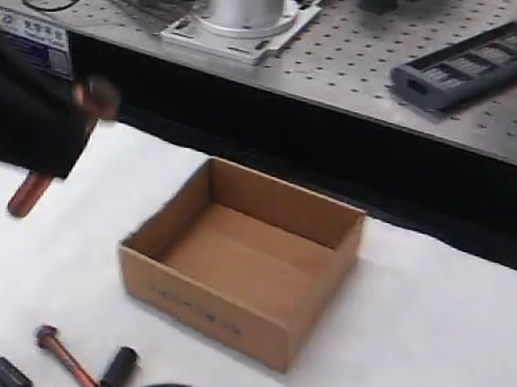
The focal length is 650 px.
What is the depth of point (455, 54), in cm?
60.5
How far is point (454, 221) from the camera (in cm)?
54.5
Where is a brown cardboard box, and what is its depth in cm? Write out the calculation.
Position in the image: (245, 258)
Edges: (160, 211), (330, 296)
Size in pixels = √((330 - 160)² + (296 - 211)²) = 190 px
Real size ≈ 14.4 cm
Depth = focal length · real size / size in pixels = 650 · 14.4 / 190 = 49.3 cm
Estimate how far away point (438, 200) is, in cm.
57.4
